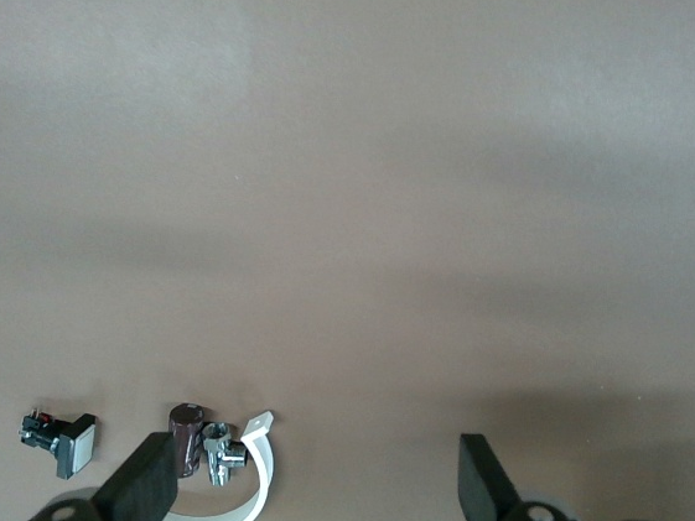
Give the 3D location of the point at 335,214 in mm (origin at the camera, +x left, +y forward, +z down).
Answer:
(9, 371, -35)

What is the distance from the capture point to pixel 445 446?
43.3 cm

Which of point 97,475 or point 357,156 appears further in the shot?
point 97,475

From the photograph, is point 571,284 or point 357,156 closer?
point 357,156

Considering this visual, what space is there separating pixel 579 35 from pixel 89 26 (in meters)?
0.34

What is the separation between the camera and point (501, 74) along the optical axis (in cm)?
33.7

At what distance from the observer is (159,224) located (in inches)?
14.87

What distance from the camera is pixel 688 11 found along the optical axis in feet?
1.06

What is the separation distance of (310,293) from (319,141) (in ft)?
0.40

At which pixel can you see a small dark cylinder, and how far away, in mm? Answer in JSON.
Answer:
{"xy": [188, 438], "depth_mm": 412}

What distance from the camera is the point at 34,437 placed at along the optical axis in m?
0.42

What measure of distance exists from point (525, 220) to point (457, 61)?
127 millimetres

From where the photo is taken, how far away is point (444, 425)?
16.76 inches

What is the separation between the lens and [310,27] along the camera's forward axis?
1.088ft

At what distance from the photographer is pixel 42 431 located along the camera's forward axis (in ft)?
1.40

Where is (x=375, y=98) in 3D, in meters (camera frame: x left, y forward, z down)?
(-0.020, 0.344, -0.115)

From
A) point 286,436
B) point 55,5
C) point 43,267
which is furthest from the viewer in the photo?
point 286,436

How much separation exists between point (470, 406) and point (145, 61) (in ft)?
1.24
